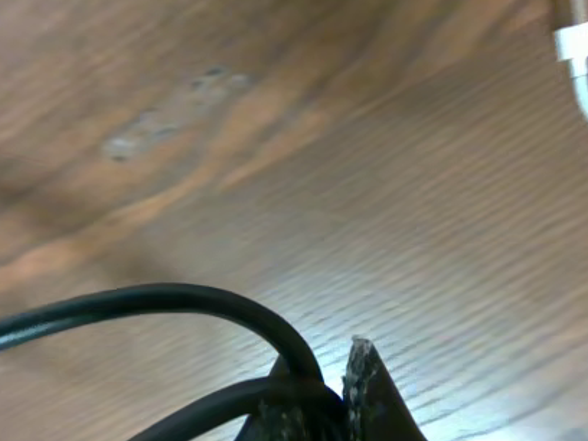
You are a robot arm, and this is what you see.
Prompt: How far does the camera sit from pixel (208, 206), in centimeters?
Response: approximately 23 cm

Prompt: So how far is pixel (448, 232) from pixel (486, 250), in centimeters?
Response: approximately 2 cm

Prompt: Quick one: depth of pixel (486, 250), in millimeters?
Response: approximately 214 mm

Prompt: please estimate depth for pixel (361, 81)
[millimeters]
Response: approximately 218 mm

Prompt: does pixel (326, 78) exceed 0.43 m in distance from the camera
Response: nope

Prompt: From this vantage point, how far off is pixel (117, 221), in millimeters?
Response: approximately 243 mm

